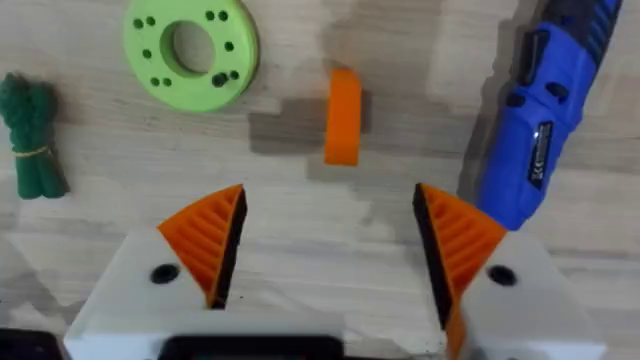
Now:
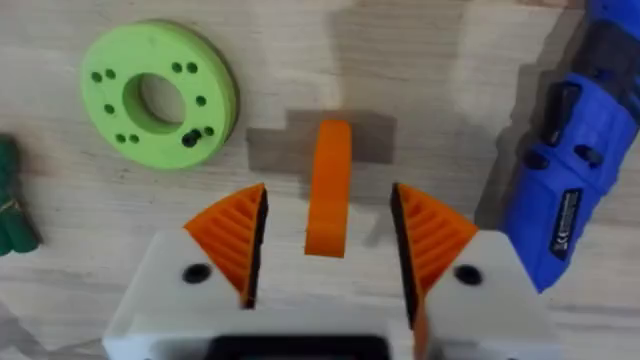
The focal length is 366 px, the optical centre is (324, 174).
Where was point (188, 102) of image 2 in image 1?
[218, 47]
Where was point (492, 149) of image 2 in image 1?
[478, 97]
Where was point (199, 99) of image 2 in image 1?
[227, 45]
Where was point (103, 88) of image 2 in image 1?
[143, 34]
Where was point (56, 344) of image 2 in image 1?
[71, 299]
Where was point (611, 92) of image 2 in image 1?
[573, 35]
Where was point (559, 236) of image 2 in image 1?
[535, 166]
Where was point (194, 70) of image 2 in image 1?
[225, 18]
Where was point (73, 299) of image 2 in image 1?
[92, 250]
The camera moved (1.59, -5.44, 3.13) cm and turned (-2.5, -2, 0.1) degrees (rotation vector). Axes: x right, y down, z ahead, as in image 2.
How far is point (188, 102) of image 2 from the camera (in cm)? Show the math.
In image 1: (218, 47)
Lens distortion: small
Corrected for the turn = (218, 47) rotated by (2.5, 2, -0.1) degrees = (230, 30)
Disparity in y = 30 − 102 = -72 px
Pixels from centre = 30 − 174 = -144 px
Depth = (focal length × move down − pixels from centre × move ahead) / disparity = (366 × (-5.44) − (-144) × 3.13) / (-72) = (-1991.04 − (-450.72)) / (-72) = -1540.32 / (-72) = 21.4 cm
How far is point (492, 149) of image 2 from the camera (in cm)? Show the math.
In image 1: (478, 97)
Lens distortion: small
Corrected for the turn = (478, 97) rotated by (2.5, 2, -0.1) degrees = (495, 79)
Disparity in y = 79 − 149 = -70 px
Pixels from centre = 79 − 174 = -95 px
Depth = (focal length × move down − pixels from centre × move ahead) / disparity = (366 × (-5.44) − (-95) × 3.13) / (-70) = (-1991.04 − (-297.35)) / (-70) = -1693.69 / (-70) = 24.2 cm
